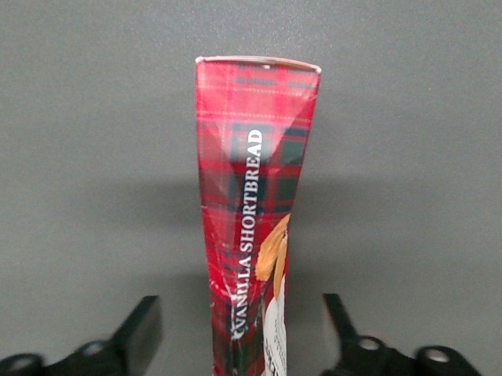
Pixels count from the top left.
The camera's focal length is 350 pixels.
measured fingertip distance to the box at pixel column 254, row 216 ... 6.8 centimetres.
